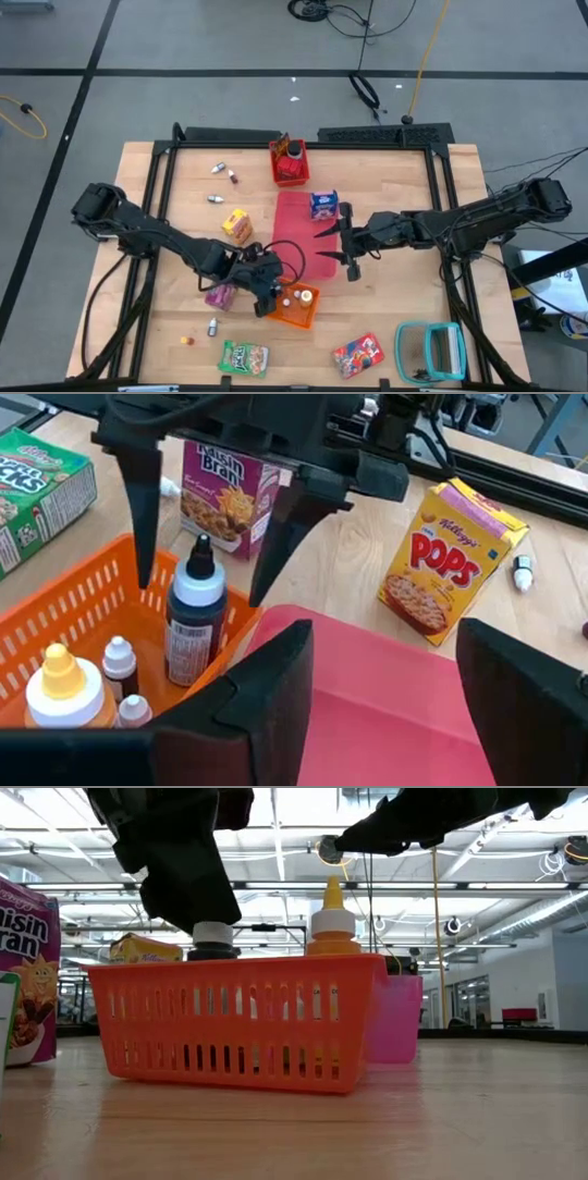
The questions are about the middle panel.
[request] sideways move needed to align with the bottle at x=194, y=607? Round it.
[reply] Left: 9 cm
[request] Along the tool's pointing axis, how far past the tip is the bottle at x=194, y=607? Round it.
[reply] About 13 cm
